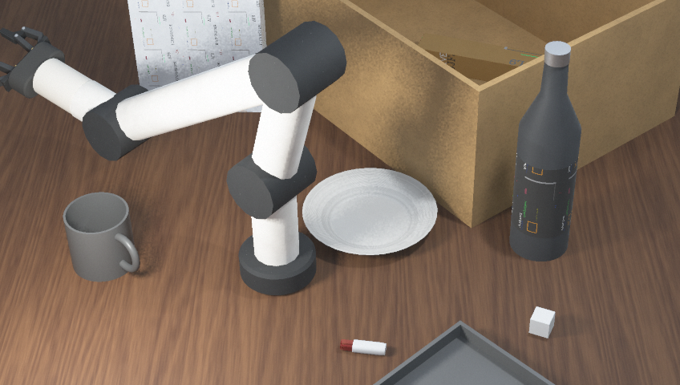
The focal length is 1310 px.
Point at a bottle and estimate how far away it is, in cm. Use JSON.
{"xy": [546, 164], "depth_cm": 159.1}
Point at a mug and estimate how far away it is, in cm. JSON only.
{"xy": [104, 246], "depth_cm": 164.3}
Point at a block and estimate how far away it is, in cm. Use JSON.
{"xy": [542, 322], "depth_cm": 157.3}
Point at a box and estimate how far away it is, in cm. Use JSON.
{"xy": [475, 56], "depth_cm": 198.7}
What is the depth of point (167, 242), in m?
1.74
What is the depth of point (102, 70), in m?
2.05
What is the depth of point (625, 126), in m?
1.86
